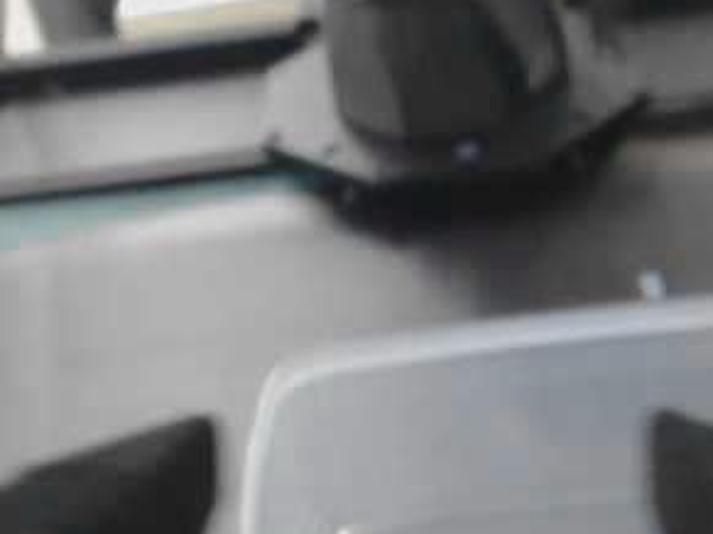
the surface at (594, 424) to the surface at (111, 420) dist = 182 millimetres.
camera depth of the surface at (550, 327) = 496 millimetres.
nearer the camera, the surface at (295, 309) or the surface at (287, 23) = The surface at (295, 309).
the surface at (550, 327) distance from the surface at (295, 309) = 161 millimetres.
